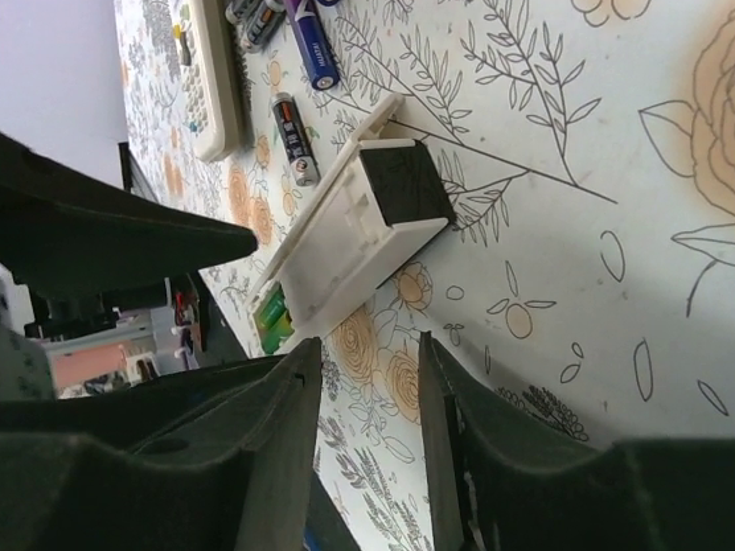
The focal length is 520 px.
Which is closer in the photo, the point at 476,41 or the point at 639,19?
the point at 639,19

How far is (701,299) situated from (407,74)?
0.104 meters

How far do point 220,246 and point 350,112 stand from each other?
0.225ft

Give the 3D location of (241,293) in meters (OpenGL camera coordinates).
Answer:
(-0.086, -0.013, -0.355)

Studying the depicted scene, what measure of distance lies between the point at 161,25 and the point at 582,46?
16.34 inches

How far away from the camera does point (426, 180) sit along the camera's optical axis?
150mm

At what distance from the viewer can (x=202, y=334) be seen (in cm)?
48.2

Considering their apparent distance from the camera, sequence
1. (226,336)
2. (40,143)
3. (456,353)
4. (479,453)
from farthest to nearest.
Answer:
(40,143) → (226,336) → (456,353) → (479,453)

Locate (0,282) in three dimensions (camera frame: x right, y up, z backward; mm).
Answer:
(-122, -2, -173)

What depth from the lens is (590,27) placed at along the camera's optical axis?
0.104 metres

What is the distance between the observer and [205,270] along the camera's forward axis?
43.4 centimetres

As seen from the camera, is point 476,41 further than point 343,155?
No

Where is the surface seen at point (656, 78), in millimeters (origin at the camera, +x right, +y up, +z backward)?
(53, 36, -94)

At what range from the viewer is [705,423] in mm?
97

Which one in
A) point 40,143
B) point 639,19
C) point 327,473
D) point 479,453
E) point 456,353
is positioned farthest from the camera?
point 40,143

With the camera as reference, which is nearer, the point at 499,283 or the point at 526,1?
the point at 526,1

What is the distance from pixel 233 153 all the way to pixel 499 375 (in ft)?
0.767

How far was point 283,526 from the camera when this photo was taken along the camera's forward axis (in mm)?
86

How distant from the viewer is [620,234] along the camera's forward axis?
0.106m

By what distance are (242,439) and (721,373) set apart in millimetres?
85

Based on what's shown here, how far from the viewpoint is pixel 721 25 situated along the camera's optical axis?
84mm

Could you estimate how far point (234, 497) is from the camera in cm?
5.7
